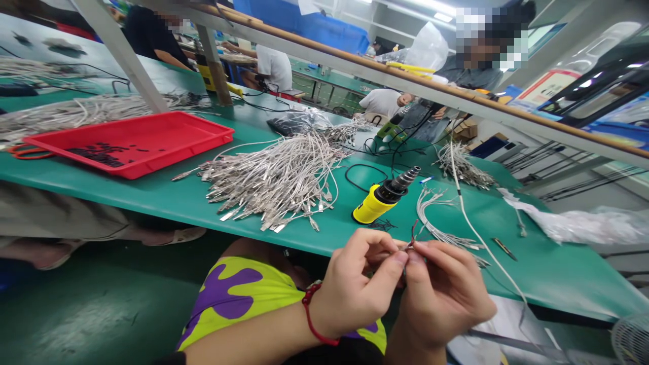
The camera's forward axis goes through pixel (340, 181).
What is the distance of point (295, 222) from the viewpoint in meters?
0.452

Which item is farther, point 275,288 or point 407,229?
point 407,229

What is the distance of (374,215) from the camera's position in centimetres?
44.7

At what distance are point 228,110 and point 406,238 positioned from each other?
1.155 m

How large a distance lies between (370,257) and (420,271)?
0.174 ft

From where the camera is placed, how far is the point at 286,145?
1.853ft

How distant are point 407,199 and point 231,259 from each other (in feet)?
2.240

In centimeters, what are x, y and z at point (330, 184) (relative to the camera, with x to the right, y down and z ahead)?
(-3.9, 1.3, 59.9)

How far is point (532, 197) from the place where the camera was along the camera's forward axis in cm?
101.2

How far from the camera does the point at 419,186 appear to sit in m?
0.768

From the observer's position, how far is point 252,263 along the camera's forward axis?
18.99 inches

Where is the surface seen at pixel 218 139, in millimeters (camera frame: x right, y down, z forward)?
(-448, -207, 584)

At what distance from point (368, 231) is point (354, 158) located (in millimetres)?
689

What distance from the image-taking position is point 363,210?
0.458 meters

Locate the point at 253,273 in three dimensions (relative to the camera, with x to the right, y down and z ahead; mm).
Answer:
(-242, 336, 442)

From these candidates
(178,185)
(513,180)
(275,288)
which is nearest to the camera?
(275,288)

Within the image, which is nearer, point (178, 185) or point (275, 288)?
point (275, 288)

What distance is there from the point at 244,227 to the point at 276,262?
0.323 metres

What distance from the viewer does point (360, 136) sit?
1.046 metres

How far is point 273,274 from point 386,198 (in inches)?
17.58

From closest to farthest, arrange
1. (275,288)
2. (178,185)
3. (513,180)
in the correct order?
(275,288), (178,185), (513,180)

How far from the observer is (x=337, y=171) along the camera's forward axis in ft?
2.228
